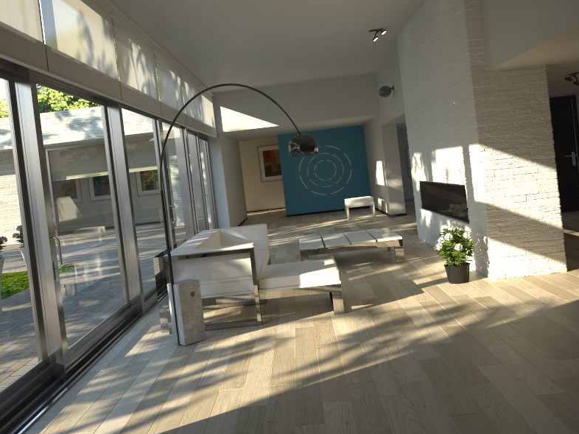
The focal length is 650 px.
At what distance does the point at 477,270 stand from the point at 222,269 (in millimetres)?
2792

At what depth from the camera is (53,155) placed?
187 inches

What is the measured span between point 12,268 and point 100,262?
1500mm

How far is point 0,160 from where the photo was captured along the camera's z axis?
4.07 metres

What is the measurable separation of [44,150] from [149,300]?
2.48 metres

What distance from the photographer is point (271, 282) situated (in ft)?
18.0

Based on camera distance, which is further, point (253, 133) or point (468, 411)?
point (253, 133)

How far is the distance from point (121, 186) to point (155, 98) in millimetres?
1971

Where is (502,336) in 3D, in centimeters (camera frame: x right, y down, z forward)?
(140, 78, 438)

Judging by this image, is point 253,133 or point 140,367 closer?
point 140,367

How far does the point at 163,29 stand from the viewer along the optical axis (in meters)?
7.56

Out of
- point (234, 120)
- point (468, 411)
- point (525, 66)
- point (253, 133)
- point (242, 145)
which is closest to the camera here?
point (468, 411)

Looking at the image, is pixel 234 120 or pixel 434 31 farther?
pixel 234 120

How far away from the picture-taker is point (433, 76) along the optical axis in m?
7.62

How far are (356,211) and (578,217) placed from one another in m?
6.77

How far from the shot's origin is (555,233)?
20.4 feet

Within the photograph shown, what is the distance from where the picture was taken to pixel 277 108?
1378 centimetres

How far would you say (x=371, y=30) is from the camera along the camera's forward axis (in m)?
9.02

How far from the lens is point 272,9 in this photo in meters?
7.19

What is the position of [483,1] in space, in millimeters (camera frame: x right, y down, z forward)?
(1783, -1976, 5960)

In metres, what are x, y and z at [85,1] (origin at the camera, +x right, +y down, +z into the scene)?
(-1.72, -1.81, 5.38)

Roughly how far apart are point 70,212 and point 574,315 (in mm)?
3780

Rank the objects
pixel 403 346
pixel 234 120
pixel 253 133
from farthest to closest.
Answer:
1. pixel 253 133
2. pixel 234 120
3. pixel 403 346
